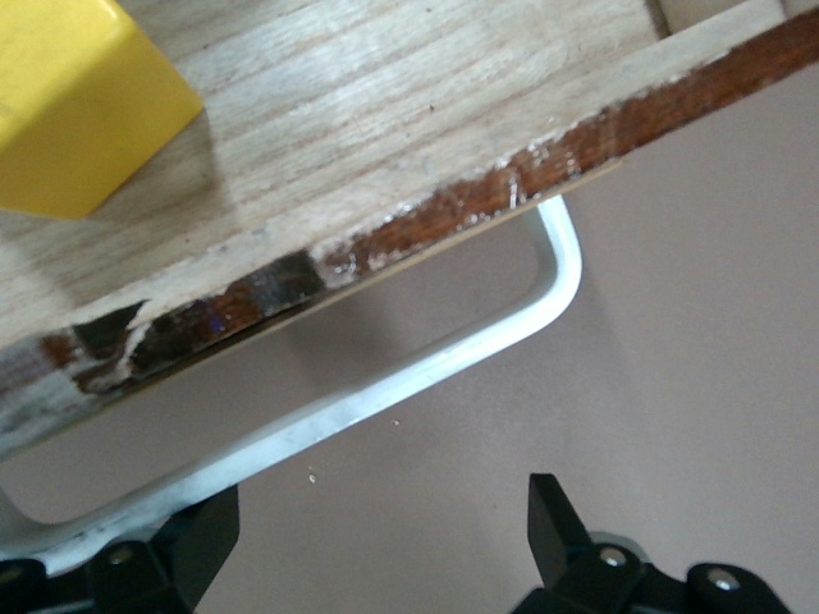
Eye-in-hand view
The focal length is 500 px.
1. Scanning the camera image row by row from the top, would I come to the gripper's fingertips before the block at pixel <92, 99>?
no
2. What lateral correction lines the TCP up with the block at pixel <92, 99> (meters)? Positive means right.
-0.07
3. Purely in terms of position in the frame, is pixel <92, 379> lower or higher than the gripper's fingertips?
higher
